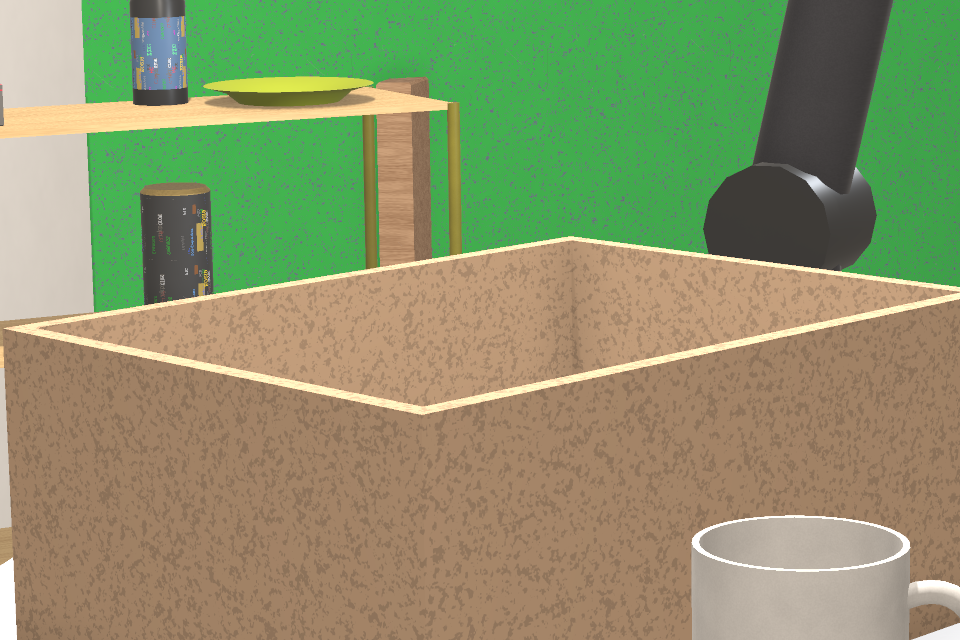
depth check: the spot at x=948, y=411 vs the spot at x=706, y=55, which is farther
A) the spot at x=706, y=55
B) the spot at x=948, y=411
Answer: A
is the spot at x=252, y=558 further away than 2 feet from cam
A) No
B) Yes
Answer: B
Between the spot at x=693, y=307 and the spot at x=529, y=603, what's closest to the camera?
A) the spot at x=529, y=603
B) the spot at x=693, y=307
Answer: A
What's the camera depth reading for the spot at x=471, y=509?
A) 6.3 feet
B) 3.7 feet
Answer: B
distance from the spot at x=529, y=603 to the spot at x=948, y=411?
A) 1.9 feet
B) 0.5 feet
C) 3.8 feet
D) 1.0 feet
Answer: D
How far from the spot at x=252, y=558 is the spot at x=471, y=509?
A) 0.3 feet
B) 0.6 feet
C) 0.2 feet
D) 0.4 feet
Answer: D
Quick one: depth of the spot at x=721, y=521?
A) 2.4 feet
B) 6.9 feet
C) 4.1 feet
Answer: C
